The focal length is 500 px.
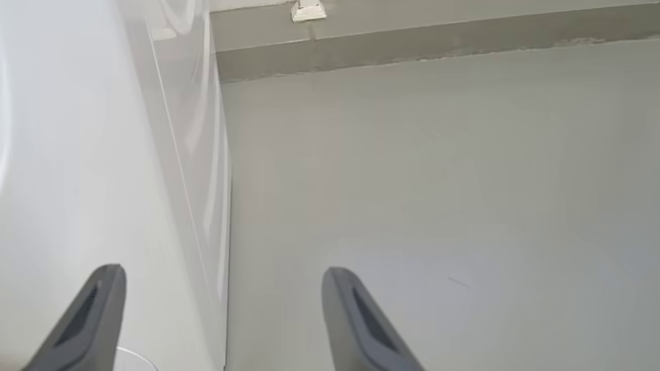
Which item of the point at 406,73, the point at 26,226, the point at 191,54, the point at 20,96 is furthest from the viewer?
the point at 406,73

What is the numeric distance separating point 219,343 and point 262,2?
2.641 feet

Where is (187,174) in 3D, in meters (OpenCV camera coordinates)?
(-0.103, -0.008, 0.355)

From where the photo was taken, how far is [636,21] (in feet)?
3.56

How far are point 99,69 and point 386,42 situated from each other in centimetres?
81.8

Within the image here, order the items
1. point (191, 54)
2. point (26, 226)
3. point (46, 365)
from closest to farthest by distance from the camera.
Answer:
point (46, 365) < point (26, 226) < point (191, 54)

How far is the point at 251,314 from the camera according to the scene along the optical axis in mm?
565

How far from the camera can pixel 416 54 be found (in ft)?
3.38

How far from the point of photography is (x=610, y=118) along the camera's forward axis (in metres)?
0.87

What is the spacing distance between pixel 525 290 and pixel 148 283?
0.43 meters

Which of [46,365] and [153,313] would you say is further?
[153,313]

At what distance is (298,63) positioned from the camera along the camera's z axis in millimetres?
992

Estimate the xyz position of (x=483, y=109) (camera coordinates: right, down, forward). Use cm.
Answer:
(24.5, -12.4, 90.0)

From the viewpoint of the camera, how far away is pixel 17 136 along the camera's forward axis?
10.23 inches

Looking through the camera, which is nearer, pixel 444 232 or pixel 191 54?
pixel 191 54

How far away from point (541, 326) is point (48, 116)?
0.52 metres

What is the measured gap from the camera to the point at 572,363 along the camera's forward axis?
54.0 cm

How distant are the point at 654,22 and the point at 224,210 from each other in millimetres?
942

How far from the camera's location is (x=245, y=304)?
22.63 inches

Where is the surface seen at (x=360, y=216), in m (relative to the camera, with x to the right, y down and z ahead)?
(0.039, 0.042, 0.699)

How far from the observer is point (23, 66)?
236 mm

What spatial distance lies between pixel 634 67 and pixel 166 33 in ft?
3.00

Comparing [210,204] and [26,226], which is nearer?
[26,226]
